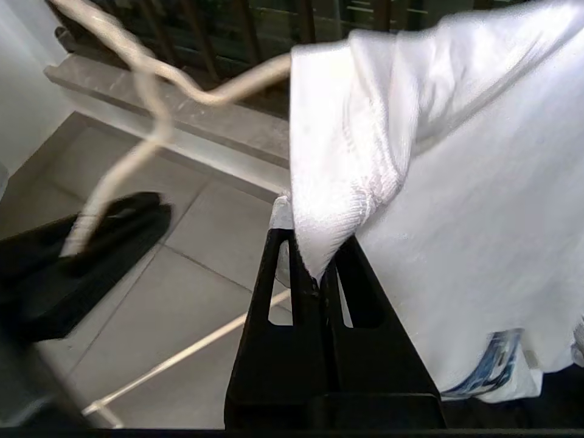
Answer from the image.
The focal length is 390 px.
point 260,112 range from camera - 35.3 in
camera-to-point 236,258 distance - 41.4 in
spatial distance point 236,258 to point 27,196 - 30.4 in
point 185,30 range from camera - 32.9 in
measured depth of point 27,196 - 49.7 in
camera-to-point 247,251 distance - 41.6 in
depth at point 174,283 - 41.2 in
